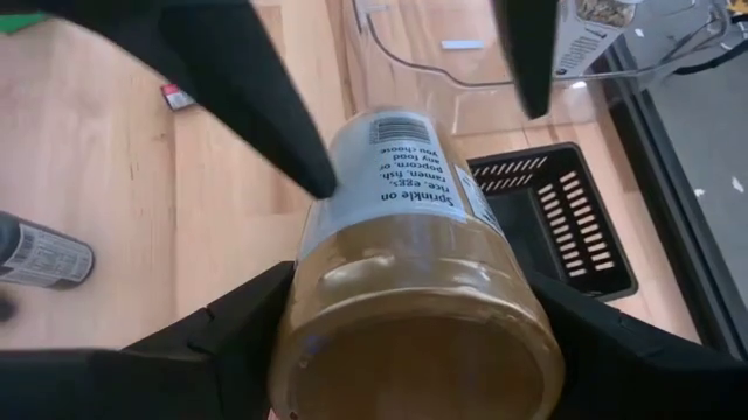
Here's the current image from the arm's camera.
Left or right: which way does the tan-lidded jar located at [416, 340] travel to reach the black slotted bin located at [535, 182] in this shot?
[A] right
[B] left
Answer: A
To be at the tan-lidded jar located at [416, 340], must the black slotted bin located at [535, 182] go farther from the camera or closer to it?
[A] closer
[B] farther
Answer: A
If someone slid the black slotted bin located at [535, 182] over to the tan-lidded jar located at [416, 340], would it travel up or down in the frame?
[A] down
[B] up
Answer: A
